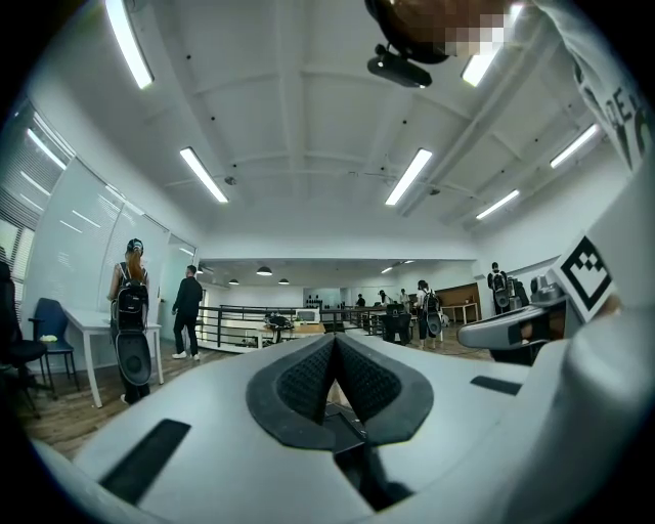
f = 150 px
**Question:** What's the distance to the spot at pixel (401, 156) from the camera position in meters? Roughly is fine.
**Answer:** The range from the camera to the spot at pixel (401, 156) is 2.4 meters.

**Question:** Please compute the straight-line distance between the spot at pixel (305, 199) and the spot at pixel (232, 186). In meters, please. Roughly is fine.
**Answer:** Going straight from the spot at pixel (305, 199) to the spot at pixel (232, 186) covers 1.7 meters.

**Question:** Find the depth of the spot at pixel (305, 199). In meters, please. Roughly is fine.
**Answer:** Measured from the camera, the spot at pixel (305, 199) is 3.7 meters away.

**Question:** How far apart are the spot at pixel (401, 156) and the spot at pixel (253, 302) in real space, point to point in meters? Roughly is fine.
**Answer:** The 3D distance between the spot at pixel (401, 156) and the spot at pixel (253, 302) comes to 5.7 meters.

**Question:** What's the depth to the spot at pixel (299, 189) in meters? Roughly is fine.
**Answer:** The camera depth at the spot at pixel (299, 189) is 3.4 meters.

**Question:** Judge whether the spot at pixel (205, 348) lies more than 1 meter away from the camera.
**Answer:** yep

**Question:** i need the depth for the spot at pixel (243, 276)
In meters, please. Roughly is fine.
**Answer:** Along the camera's viewing axis, the spot at pixel (243, 276) is 4.9 meters out.

